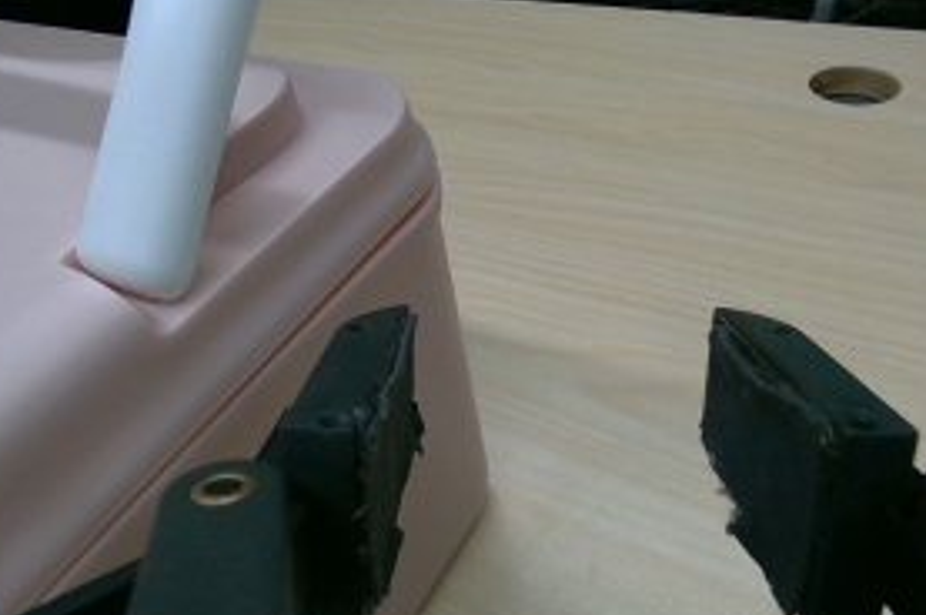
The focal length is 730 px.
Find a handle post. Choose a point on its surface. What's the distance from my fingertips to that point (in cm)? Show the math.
Where the fingertips would meet: pixel (554, 359), depth ~ 11.2 cm
Handle post: pixel (178, 101), depth ~ 11.0 cm
Forward = object depth - fingertip depth = 11.0 - 11.2 = -0.2 cm
Right of the fingertips ~ -5.7 cm
Down from the fingertips ~ -3.9 cm
Total distance = sqrt(forward**2 + right**2 + down**2) = sqrt((-0.2)**2 + (-5.7)**2 + (-3.9)**2) = 6.9 cm
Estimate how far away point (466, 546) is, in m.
0.24
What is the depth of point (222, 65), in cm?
11.2
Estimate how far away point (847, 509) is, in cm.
7.1
